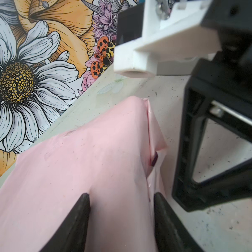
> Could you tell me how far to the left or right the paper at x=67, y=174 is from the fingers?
left 47mm
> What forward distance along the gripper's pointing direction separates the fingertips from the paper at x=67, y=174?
33mm
